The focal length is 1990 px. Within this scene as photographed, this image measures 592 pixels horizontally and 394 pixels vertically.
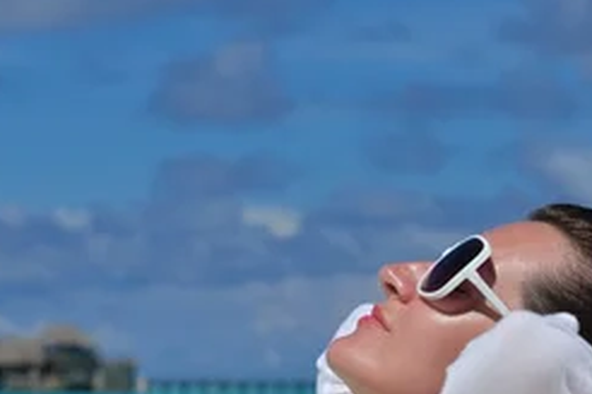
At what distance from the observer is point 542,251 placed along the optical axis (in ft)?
6.44

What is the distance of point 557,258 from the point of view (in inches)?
77.1

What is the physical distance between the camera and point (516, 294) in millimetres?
1955

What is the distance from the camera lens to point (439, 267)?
6.34 feet

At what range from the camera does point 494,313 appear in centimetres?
195

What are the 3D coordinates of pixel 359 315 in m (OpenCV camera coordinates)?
(0.08, 0.14, 2.36)

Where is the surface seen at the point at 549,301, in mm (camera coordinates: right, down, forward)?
(248, 102, 1943)

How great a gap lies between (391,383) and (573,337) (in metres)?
0.43

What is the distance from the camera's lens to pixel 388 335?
6.60 ft

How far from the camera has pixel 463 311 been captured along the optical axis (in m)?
1.96

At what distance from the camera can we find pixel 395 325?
201 cm

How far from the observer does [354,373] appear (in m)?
2.00

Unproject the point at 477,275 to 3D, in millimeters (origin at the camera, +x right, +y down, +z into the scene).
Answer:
(176, 76, 1932)
